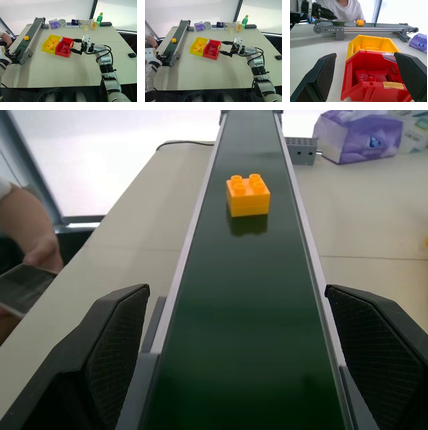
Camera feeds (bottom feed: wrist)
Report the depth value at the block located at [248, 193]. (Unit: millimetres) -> The z-distance from the camera to the block located at [248, 193] is 201 mm.
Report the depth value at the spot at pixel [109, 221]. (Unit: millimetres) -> The z-distance from the camera to the spot at pixel [109, 221] is 365 mm.
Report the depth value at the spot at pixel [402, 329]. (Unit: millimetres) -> The z-distance from the camera to the spot at pixel [402, 329] is 64 mm.
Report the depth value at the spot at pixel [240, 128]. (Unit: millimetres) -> The z-distance from the camera to the spot at pixel [240, 128] is 410 mm.
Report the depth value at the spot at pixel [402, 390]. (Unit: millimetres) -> The z-distance from the camera to the spot at pixel [402, 390] is 61 mm.
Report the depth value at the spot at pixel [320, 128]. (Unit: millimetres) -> The z-distance from the camera to the spot at pixel [320, 128] is 481 mm.
